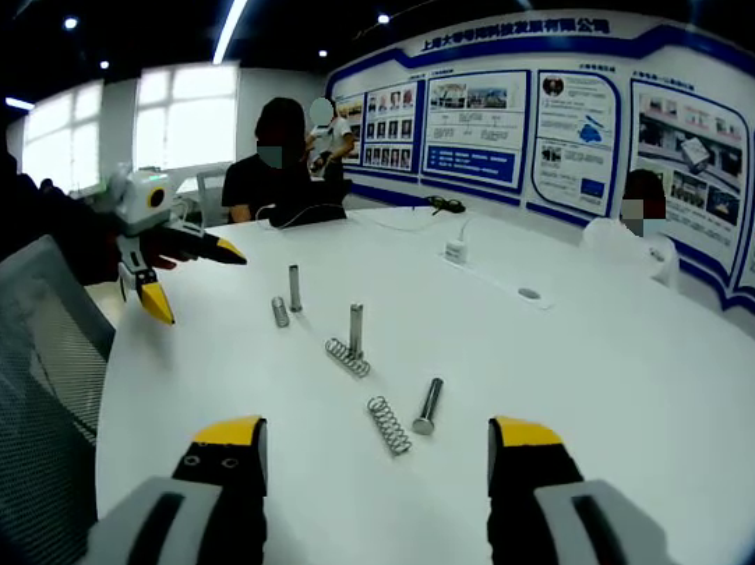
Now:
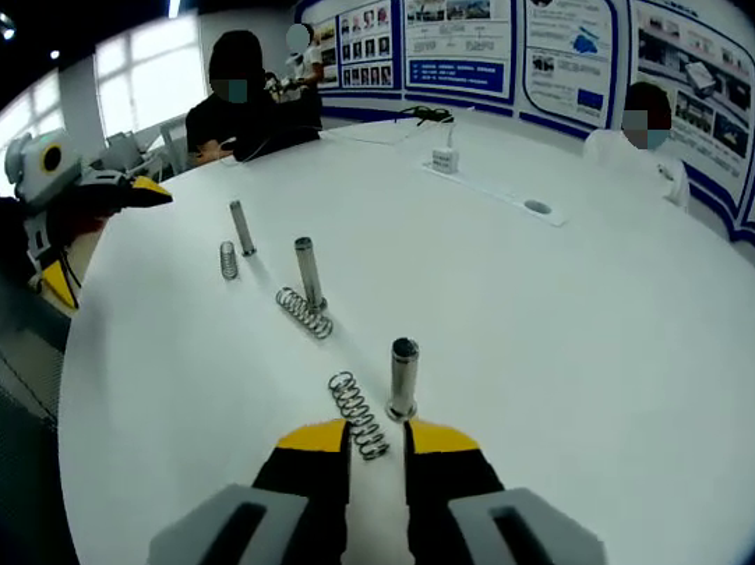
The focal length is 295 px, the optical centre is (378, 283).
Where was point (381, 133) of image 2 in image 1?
[401, 220]
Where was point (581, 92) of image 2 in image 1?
[584, 181]
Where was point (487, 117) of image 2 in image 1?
[496, 207]
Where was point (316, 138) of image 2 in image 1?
[343, 217]
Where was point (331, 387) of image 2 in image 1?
[370, 408]
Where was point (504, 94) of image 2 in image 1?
[513, 184]
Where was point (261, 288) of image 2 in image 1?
[310, 337]
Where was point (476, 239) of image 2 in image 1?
[477, 318]
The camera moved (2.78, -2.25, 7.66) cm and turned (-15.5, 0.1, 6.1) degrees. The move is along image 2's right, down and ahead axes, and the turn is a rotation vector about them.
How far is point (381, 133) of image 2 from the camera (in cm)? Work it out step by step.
Same point in image 1: (401, 220)
Lens distortion: too large to triangulate
Estimated depth ~ 72.2 cm
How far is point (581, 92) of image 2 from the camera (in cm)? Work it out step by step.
Same point in image 1: (584, 181)
Lens distortion: too large to triangulate
Estimated depth ~ 125.4 cm
